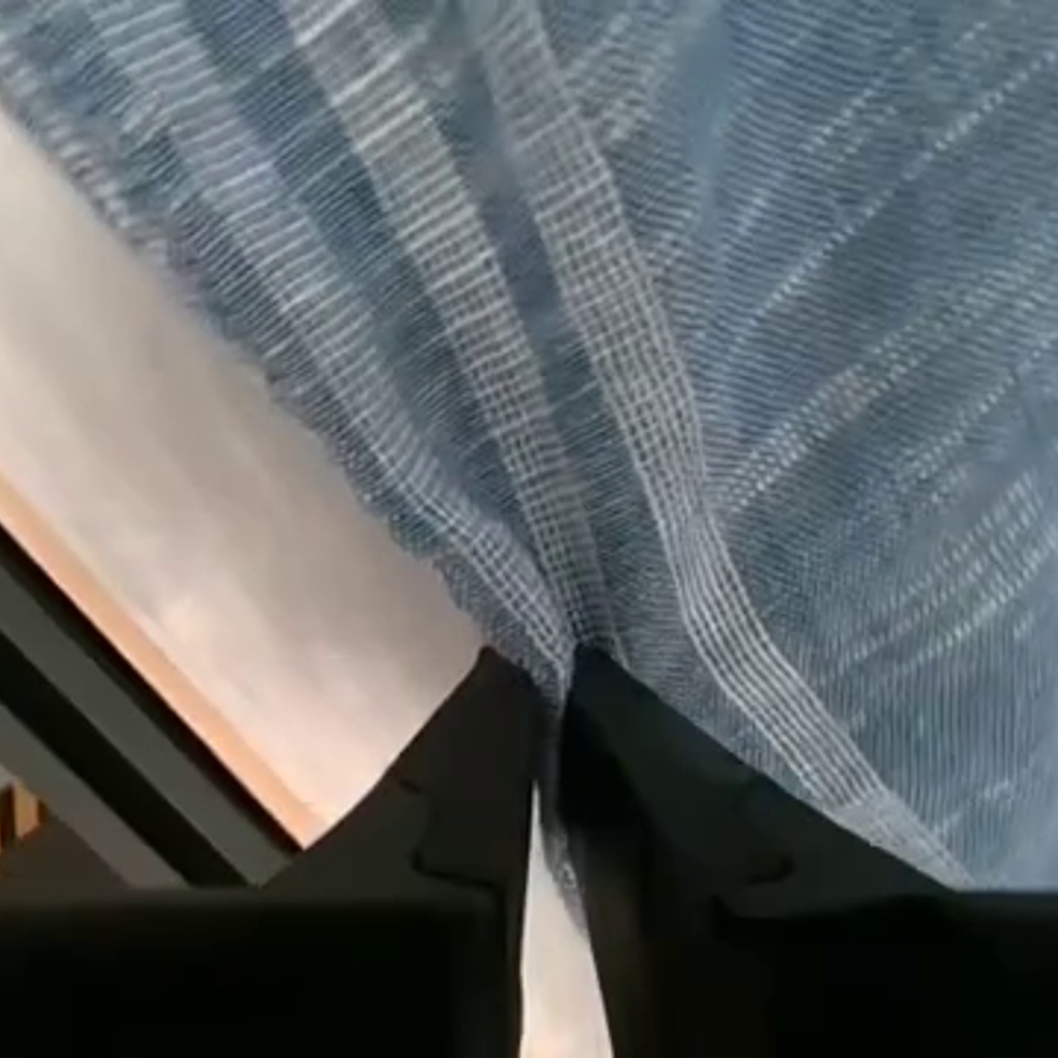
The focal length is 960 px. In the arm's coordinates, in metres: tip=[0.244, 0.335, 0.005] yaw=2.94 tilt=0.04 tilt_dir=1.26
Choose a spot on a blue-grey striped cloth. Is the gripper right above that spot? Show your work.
Blue-grey striped cloth: pixel (809, 321)
Spot straight below the gripper: (543, 695)
Offset right in the image ≈ 0.026 m
Offset up in the image ≈ 0.042 m
Image right, in the arm's axes = (cos(yaw), sin(yaw)) = (cos(2.94), sin(2.94)) = (-0.980, 0.200)
Image up, in the arm's axes = (-sin(yaw), cos(yaw)) = (-0.200, -0.980)
Move = offset right · image right + offset up · image up = 0.026 · (-0.980, 0.200) + 0.042 · (-0.200, -0.980) = (-0.034, -0.036) m
New position = tip + move = (0.244, 0.335) + (-0.034, -0.036) = (0.210, 0.299) m
Distance to move = √((-0.034)² + (-0.036)²) = 0.050 m
Lined up (within 0.02 m)? 0.050 ≥ 0.02, so no
